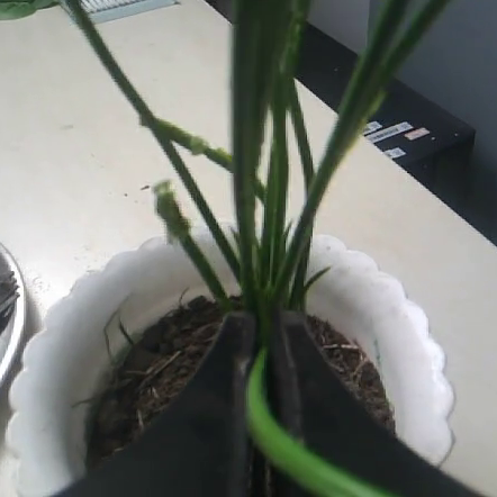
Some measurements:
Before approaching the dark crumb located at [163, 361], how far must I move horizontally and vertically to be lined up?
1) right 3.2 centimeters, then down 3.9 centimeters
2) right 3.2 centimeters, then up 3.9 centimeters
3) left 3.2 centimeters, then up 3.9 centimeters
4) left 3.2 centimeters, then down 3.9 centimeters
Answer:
4
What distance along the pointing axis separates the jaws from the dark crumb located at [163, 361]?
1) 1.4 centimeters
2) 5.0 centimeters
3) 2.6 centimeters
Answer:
2
